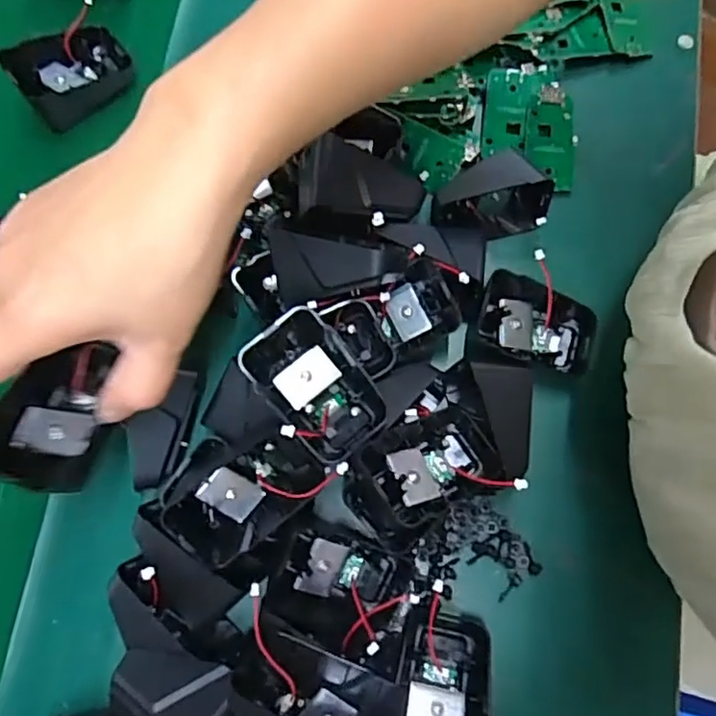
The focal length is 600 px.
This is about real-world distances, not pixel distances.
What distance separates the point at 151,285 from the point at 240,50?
8.3 centimetres

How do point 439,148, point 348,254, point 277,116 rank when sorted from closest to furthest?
point 277,116 < point 348,254 < point 439,148

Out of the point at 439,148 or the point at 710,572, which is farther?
the point at 439,148

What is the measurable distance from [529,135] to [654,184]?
85mm

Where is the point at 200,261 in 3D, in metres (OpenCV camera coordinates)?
(-0.055, -0.034, 0.213)

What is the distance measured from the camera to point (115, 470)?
339 mm

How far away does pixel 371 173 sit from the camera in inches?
12.72

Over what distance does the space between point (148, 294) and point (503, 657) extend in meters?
0.248

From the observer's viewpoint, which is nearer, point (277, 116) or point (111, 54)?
point (277, 116)

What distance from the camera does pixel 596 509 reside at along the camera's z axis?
0.319m

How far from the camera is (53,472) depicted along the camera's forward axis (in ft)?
0.827

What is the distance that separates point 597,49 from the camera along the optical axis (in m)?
0.392

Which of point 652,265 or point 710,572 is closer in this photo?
point 710,572

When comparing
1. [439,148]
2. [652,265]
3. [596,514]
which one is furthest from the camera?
[439,148]

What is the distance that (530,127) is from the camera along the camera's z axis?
37.0 centimetres

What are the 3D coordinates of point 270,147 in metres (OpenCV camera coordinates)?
(-0.029, -0.071, 0.206)

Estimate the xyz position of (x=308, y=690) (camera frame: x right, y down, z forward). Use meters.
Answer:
(-0.022, 0.149, 0.268)

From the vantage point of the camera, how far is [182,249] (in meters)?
0.209

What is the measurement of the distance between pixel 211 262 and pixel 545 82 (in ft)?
0.904

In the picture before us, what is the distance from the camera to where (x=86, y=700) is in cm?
31.2

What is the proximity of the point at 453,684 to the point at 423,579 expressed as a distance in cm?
5.2

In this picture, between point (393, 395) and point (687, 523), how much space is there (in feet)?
0.469

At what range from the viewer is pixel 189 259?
0.693 feet
